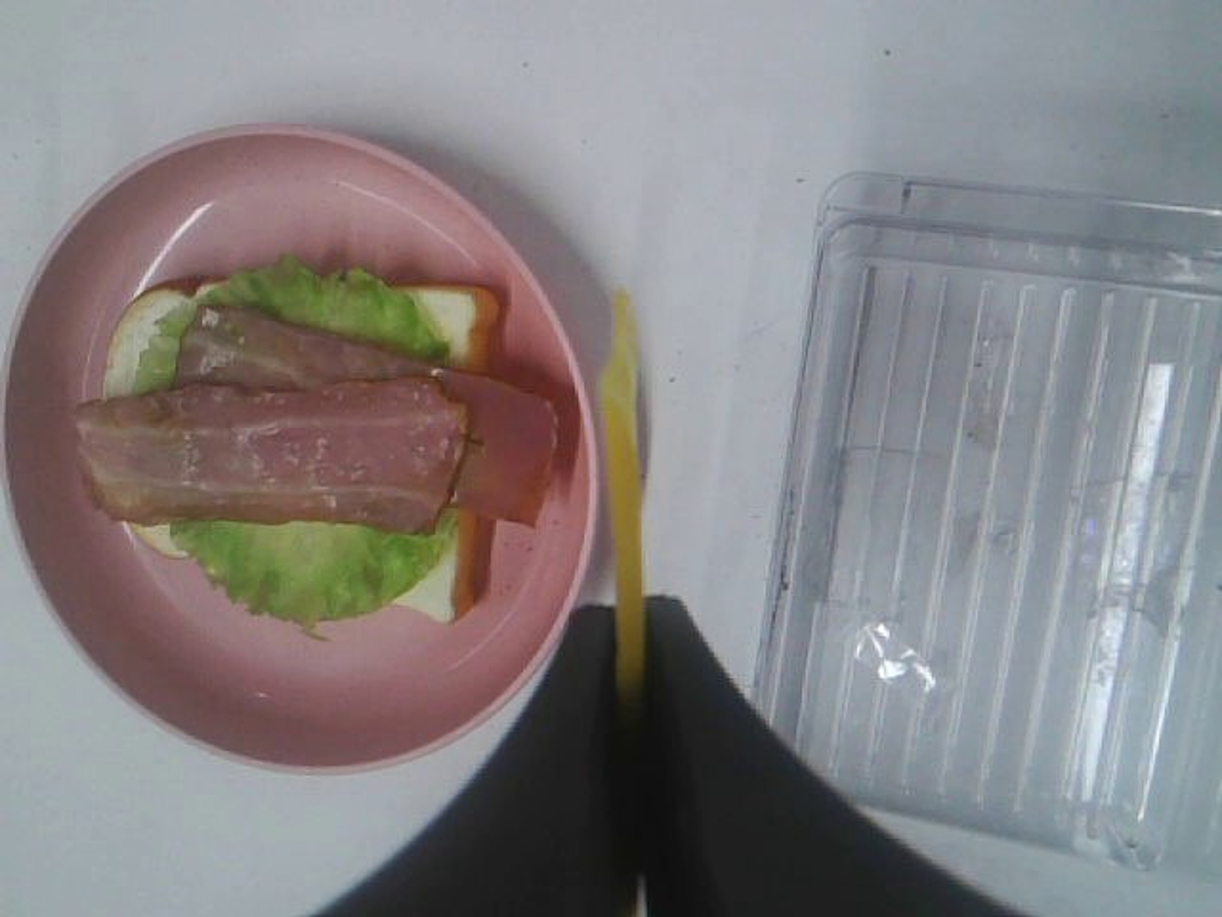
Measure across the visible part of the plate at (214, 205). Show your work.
Real size ≈ 20.9 cm
Opposite edges: (301, 128), (301, 767)
Size in pixels = 767 - 128 = 639 px
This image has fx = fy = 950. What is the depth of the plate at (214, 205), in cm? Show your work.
Depth = focal length * real size / size in pixels = 950 * 20.9 / 639 = 31.1 cm
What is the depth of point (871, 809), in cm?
30.7
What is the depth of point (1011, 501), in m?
0.29
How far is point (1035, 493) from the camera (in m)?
0.29
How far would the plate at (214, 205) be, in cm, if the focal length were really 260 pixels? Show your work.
Depth = focal length * real size / size in pixels = 260 * 20.9 / 639 = 8.5 cm
